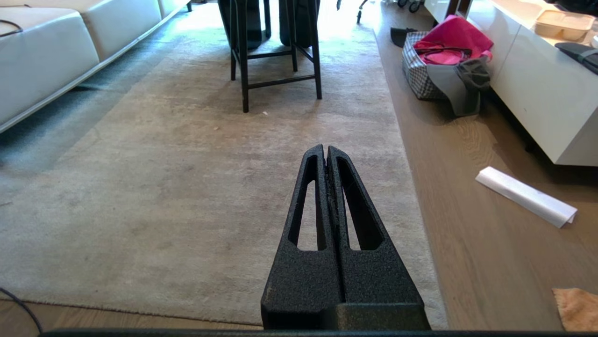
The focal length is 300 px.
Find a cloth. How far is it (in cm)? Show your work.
Location: (453, 35)
Opposite edges: (421, 40), (490, 40)
Apparent size = 490 - 421 = 69 px
Actual size ≈ 38.0 cm
Distance = focal length * actual size / apparent size = 300 * 38.0 / 69 = 165.2 cm
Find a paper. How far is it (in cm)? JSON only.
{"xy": [549, 207], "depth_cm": 100.0}
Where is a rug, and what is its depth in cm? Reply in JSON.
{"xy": [148, 174], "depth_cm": 115.9}
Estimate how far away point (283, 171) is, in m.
1.178
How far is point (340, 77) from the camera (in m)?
1.781
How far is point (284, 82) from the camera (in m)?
1.481
